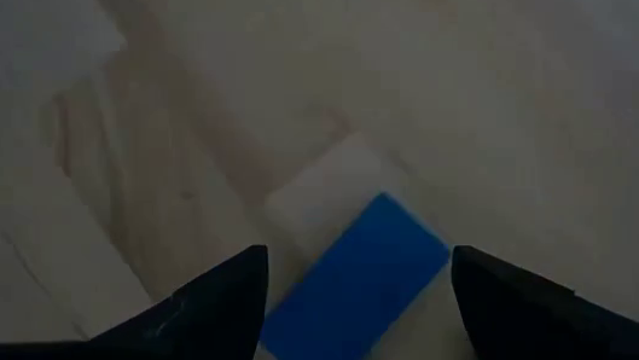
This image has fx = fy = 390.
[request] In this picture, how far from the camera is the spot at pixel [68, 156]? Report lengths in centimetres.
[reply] 14.4
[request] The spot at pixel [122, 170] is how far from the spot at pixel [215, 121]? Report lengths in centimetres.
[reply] 3.8
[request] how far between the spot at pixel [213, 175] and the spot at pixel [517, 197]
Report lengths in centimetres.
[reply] 10.7
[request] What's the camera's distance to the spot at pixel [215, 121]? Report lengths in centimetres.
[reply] 14.3
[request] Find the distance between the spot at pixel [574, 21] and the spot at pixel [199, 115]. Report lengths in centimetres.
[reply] 14.1
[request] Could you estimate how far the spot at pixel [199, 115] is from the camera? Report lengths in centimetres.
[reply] 14.4
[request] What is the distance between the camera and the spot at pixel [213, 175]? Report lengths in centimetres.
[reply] 14.0
